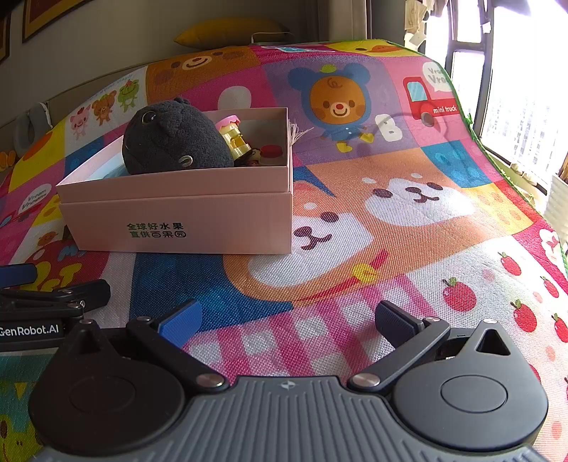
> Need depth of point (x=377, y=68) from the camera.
13.5 in
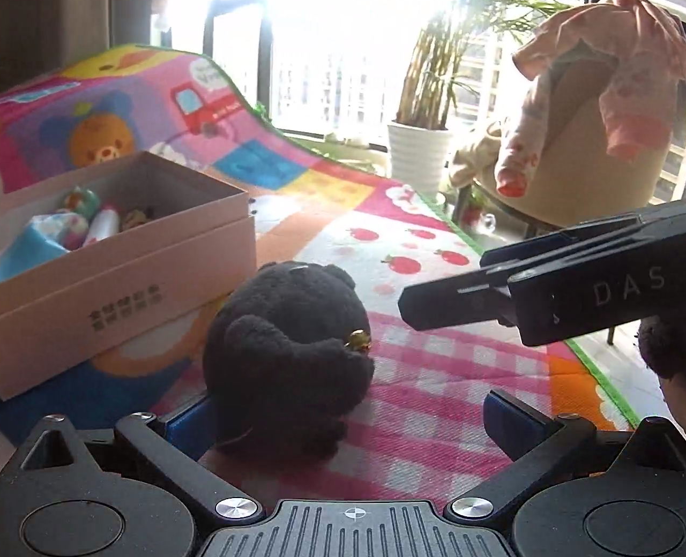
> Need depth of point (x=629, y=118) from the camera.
21.5 in
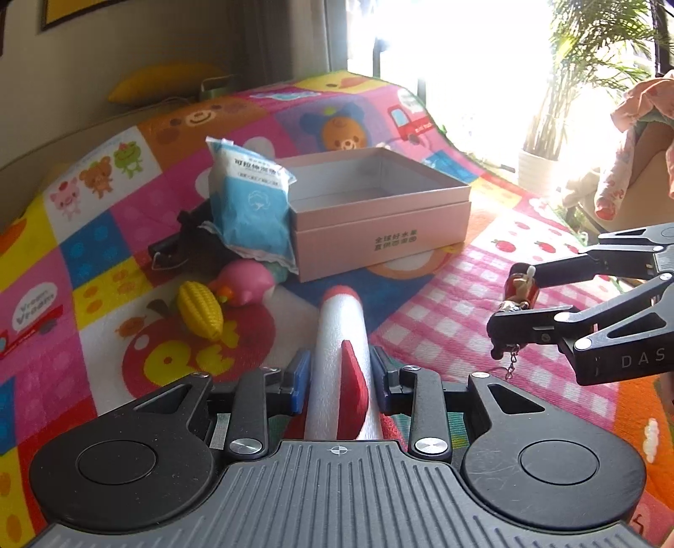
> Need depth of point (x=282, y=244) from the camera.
10.0 in
